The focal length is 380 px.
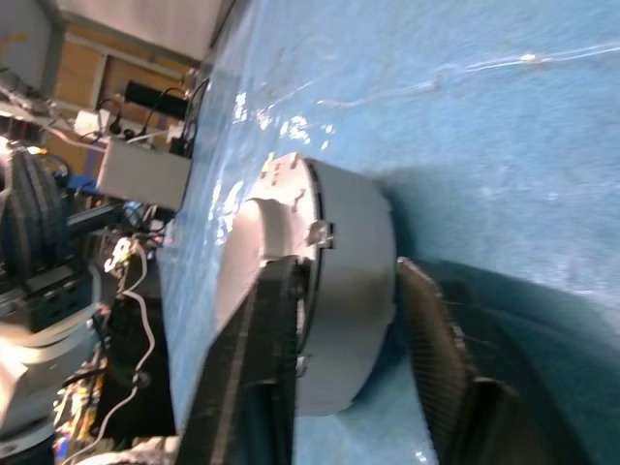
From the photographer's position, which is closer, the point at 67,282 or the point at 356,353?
the point at 356,353

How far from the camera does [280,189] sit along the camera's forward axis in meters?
0.13

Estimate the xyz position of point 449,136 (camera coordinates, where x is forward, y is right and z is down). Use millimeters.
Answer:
(117, 43, -31)

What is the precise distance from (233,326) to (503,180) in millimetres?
74

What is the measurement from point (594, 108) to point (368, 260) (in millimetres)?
59

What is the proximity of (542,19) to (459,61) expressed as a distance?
27mm

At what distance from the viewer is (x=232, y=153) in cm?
42.8

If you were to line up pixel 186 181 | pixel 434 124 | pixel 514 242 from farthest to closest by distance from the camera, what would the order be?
pixel 186 181
pixel 434 124
pixel 514 242

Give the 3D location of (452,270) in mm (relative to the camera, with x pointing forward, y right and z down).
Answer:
(104, 40, 10)

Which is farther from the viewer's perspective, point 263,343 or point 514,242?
point 514,242

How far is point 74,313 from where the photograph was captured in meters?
0.22

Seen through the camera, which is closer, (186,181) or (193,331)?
(193,331)

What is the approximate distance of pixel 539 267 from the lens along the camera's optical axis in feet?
0.27

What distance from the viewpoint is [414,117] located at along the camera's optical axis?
0.14m

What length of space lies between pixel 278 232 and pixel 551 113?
74 millimetres

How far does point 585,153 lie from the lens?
0.08m

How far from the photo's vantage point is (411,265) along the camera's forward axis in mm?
90

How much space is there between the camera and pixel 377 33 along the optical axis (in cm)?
17.6

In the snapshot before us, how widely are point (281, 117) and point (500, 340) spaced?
25.0cm

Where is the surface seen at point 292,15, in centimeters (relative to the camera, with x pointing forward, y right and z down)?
(32.1, -1.4, -18.7)

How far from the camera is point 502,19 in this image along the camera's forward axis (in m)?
0.11

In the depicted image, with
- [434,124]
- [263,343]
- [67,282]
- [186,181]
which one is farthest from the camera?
[186,181]
